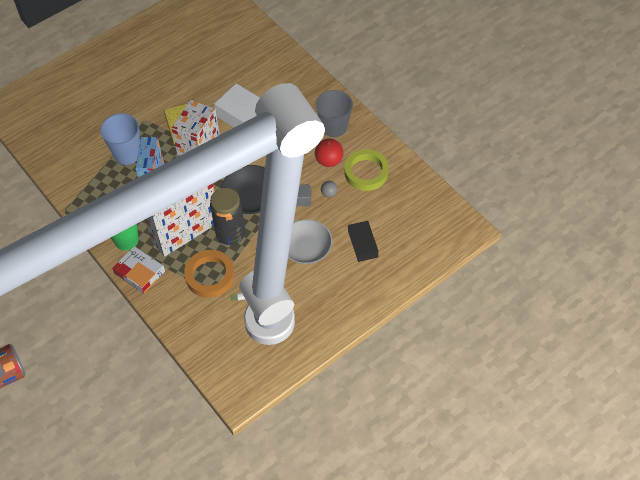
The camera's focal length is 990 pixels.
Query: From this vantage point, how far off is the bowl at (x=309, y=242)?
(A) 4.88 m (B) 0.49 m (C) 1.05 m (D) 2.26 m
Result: D
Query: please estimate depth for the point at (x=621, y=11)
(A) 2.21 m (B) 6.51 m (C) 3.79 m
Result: C
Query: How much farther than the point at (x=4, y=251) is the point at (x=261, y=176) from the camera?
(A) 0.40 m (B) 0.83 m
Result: B
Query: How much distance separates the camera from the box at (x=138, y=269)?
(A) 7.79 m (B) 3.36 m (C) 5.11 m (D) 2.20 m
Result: D
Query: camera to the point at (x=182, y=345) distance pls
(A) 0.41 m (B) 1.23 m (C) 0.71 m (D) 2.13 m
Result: D
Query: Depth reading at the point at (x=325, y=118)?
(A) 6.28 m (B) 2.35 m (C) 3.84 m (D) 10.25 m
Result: B
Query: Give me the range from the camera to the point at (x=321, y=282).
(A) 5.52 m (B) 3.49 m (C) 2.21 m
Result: C
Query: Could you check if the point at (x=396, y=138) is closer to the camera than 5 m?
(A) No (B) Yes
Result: B
